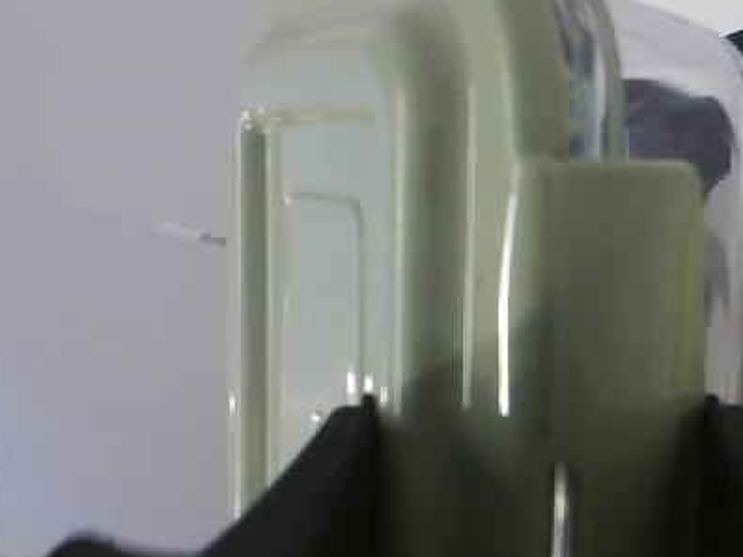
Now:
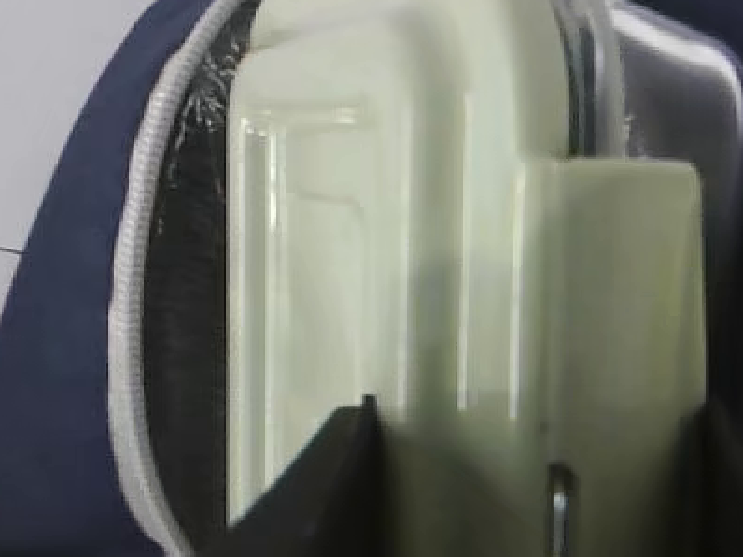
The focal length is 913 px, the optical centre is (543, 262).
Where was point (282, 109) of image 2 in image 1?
moved
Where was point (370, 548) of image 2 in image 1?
on the gripper
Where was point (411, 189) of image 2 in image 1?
moved
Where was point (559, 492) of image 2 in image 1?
moved
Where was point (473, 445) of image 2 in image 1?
moved
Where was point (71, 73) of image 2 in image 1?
hidden
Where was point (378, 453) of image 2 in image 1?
on the gripper
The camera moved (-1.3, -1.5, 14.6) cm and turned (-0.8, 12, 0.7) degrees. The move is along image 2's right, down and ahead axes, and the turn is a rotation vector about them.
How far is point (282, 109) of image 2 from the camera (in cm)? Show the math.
Match in image 1: it moved, so can't triangulate
Estimated depth ≈ 13.1 cm
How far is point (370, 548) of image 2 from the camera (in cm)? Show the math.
Match in image 1: it moves with the camera, so can't triangulate
Estimated depth ≈ 10.1 cm
